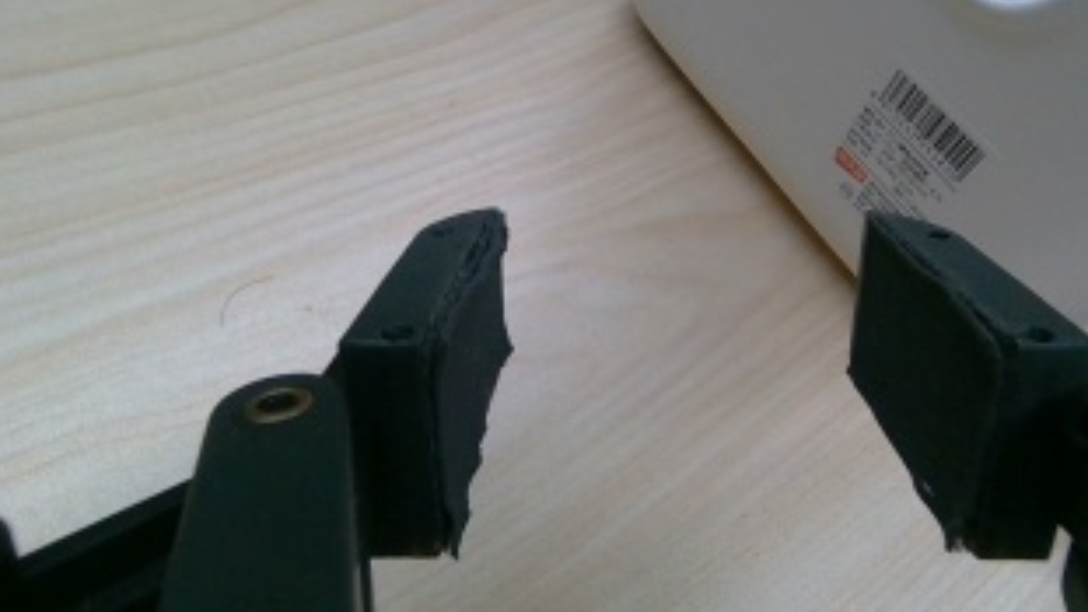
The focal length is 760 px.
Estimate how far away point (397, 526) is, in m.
0.078
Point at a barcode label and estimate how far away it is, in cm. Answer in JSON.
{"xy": [904, 99], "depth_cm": 15.1}
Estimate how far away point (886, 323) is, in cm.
9.6
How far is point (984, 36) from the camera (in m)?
0.132
